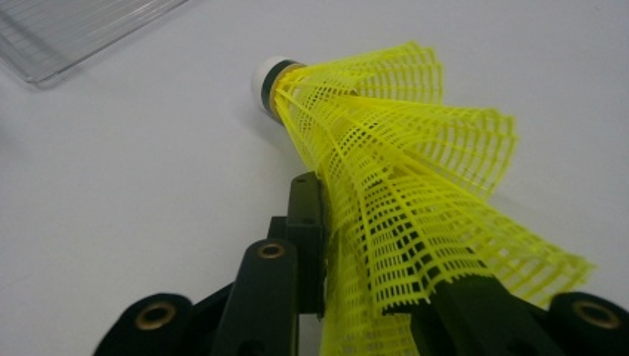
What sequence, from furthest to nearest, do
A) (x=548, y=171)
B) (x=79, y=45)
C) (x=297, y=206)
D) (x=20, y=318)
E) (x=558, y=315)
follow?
(x=79, y=45)
(x=548, y=171)
(x=20, y=318)
(x=297, y=206)
(x=558, y=315)

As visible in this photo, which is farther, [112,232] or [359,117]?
[112,232]

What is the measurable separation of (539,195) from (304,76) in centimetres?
10.6

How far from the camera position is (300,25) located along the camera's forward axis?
0.204m

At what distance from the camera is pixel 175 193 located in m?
0.136

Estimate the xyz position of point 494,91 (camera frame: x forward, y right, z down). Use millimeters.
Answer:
(165, 93, -45)

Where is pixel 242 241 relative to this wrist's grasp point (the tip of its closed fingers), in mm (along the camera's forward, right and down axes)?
(11, -36, 18)

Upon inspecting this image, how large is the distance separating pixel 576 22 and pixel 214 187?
0.761 feet

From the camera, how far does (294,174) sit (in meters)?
0.140

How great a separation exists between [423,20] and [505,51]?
0.052 m

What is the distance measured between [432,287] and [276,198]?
0.083 meters

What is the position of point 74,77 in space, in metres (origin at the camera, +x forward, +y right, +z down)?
(0.182, -0.136, -0.057)

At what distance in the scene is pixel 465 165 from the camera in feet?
0.405

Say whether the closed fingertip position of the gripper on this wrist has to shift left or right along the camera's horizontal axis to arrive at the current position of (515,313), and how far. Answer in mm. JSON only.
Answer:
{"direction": "right", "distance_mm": 24}

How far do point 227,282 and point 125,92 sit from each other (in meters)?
0.125

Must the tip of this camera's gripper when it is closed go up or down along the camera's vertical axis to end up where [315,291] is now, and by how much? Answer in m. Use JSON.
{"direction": "down", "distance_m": 0.020}

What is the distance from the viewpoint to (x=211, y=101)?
16.7cm

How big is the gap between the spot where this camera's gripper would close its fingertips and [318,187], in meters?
0.023

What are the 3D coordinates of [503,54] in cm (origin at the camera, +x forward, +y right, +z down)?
(18.1, 10.7, -7.0)

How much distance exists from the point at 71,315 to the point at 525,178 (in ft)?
0.591

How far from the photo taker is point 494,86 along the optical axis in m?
0.167

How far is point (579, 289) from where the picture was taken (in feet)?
0.304

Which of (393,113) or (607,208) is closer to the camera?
(393,113)

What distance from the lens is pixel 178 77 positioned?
179mm

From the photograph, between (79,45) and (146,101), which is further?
(79,45)

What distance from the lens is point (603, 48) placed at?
18.1cm

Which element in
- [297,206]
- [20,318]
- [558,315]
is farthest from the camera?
[20,318]
